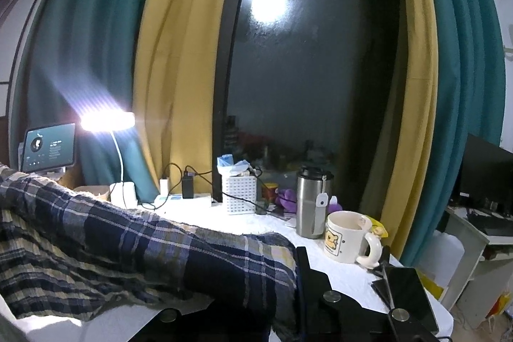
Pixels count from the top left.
> How far does the camera sit from the cream mug? Use cm. Return JSON.
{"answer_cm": 42.5}
> Locate a white-covered table and estimate the distance from the camera (cm). Return JSON.
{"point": [221, 218], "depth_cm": 61.3}
> At which pixel can you see a steel tumbler, and how far away, in cm? Return JSON.
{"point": [314, 204], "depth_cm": 49.7}
